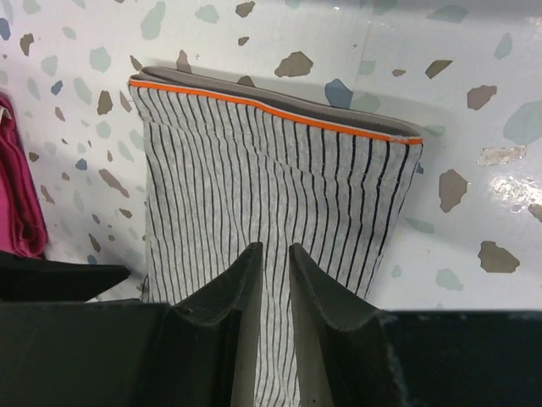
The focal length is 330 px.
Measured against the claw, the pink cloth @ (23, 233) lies left.
